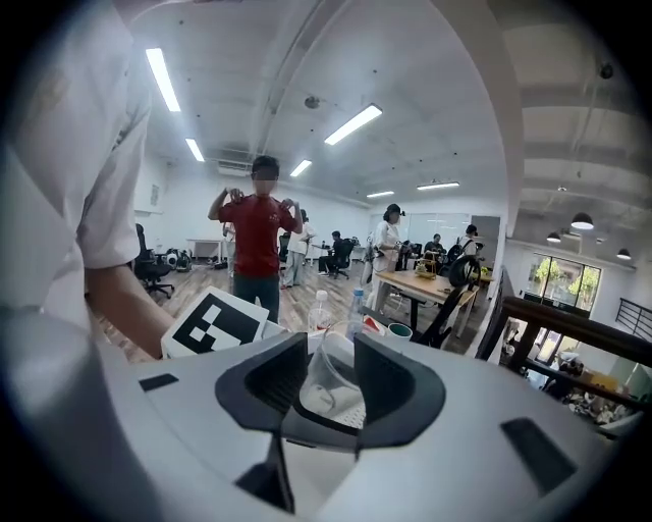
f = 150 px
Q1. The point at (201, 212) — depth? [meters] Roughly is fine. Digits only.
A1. 3.96

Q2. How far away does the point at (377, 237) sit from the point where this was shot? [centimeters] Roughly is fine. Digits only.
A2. 195

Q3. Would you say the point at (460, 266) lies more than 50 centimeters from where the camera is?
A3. yes

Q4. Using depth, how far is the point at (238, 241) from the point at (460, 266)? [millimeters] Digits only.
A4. 1366

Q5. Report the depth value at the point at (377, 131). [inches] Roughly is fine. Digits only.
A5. 111

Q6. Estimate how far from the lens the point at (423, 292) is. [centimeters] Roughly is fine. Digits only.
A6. 129

